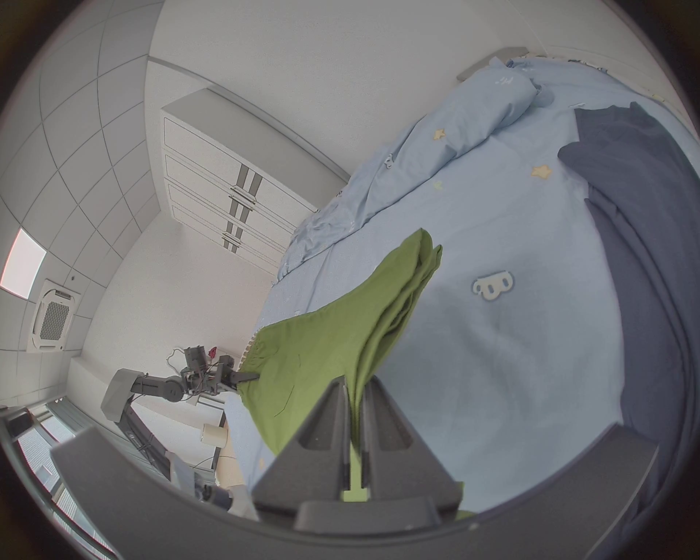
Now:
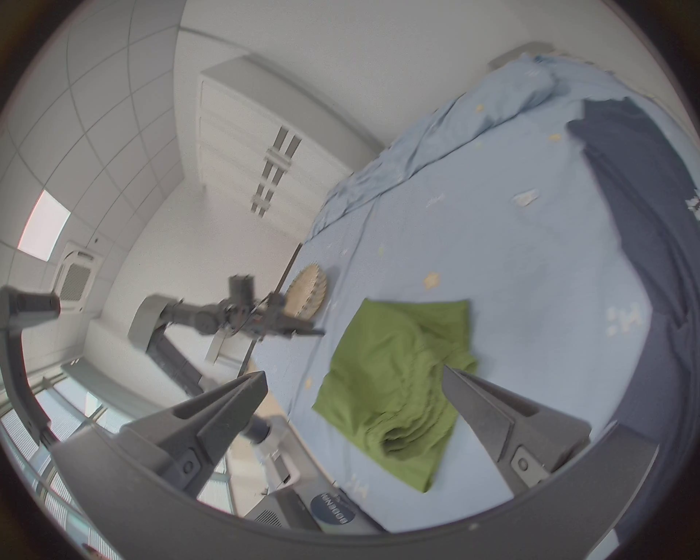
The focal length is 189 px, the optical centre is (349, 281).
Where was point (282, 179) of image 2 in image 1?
[249, 216]
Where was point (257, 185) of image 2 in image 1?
[226, 222]
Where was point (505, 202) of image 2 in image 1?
[465, 289]
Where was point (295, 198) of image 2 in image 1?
[264, 235]
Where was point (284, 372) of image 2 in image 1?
[245, 441]
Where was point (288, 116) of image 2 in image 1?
[247, 154]
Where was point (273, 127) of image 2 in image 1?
[234, 166]
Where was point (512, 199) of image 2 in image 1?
[475, 285]
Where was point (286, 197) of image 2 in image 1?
[255, 234]
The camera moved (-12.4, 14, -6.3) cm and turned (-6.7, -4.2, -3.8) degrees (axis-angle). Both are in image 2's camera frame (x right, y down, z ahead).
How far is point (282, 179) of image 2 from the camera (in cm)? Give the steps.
Match in image 1: (249, 216)
Lens distortion: too large to triangulate
Depth by eye ≈ 161.7 cm
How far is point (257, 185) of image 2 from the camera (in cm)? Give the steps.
Match in image 1: (226, 222)
Lens distortion: too large to triangulate
Depth by eye ≈ 179.3 cm
